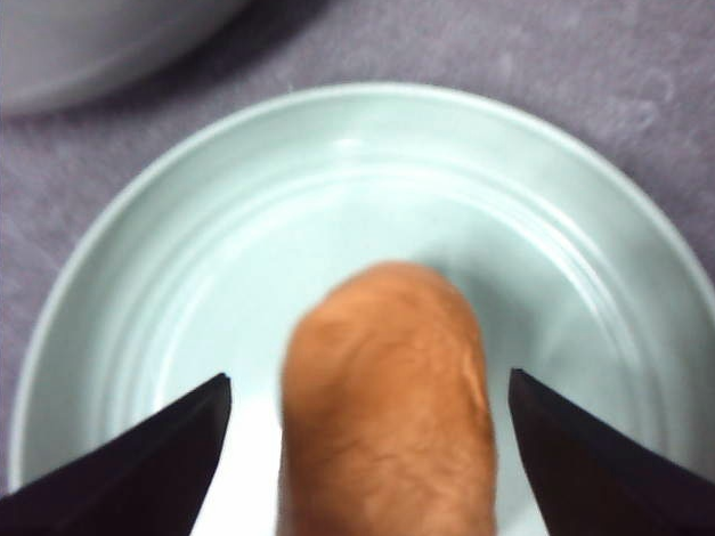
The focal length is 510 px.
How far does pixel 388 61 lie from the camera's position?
188mm

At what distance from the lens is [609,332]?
0.493 feet

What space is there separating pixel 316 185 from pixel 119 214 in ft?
0.20

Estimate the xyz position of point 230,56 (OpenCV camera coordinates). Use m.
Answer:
(-0.048, -0.081, 0.198)

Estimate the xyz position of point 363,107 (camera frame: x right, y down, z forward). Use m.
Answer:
(0.002, -0.050, 0.159)

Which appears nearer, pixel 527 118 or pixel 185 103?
pixel 527 118

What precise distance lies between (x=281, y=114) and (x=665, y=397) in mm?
138

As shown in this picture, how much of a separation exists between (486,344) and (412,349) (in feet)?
0.17

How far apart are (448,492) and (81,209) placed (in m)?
0.17

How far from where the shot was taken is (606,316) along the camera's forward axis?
15.1 centimetres

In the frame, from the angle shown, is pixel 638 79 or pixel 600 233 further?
pixel 638 79

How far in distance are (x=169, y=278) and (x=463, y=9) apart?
0.14 metres

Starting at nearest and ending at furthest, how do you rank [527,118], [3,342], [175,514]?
1. [175,514]
2. [527,118]
3. [3,342]

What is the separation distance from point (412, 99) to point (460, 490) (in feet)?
0.36

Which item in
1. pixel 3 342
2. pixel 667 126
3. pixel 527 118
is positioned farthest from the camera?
pixel 3 342

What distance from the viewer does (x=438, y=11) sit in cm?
18.9

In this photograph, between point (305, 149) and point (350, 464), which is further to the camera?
point (305, 149)

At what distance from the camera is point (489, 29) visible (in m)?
0.18

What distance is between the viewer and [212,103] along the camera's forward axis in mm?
196

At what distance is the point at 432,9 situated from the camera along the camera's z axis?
0.622ft

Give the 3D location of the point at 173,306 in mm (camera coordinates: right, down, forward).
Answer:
(-60, 13, 172)

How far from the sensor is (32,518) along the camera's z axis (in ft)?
0.23

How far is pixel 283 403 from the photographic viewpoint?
12.0cm
